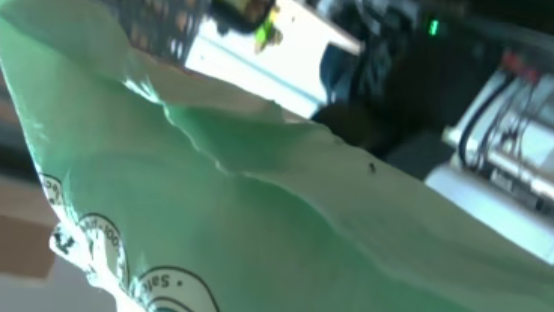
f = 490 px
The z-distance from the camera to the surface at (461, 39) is 12.6 inches.
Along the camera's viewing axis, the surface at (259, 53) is 101.9 inches out.
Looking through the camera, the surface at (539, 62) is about 11.3 inches away.
